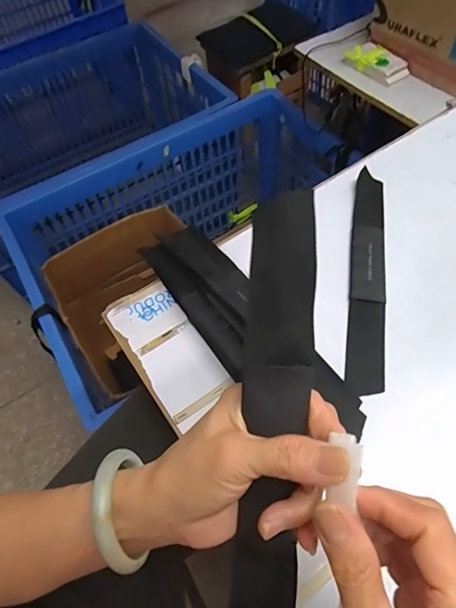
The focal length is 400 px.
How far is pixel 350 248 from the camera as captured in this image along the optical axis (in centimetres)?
48.2

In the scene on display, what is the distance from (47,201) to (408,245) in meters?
0.85

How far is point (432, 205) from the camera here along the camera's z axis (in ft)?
1.69

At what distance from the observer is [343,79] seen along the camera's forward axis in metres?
0.83

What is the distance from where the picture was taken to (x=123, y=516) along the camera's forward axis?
22.9 cm

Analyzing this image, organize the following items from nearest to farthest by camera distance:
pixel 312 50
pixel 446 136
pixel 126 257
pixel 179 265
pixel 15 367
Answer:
pixel 179 265
pixel 446 136
pixel 312 50
pixel 126 257
pixel 15 367

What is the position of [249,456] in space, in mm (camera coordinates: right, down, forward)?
(11, 75, 197)

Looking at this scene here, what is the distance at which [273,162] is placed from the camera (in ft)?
4.23

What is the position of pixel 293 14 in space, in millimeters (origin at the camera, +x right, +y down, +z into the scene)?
(236, -1041, 1465)

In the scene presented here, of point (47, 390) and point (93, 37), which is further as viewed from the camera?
point (93, 37)

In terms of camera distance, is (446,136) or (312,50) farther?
(312,50)

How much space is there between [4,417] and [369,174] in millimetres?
1167

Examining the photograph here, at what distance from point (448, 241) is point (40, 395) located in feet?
3.81

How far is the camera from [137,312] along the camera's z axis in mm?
463

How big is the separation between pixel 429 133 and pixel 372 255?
246 mm

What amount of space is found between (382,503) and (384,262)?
0.33 meters

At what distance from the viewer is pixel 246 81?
4.307 ft

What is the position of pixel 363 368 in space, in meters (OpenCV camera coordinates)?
(0.137, 0.065, 0.408)

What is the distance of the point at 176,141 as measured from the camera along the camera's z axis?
1082mm

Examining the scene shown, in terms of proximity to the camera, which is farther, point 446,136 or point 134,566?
point 446,136

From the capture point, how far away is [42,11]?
183.0cm

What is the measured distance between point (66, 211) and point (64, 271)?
0.23 meters

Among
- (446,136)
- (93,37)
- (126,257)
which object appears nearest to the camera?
(446,136)
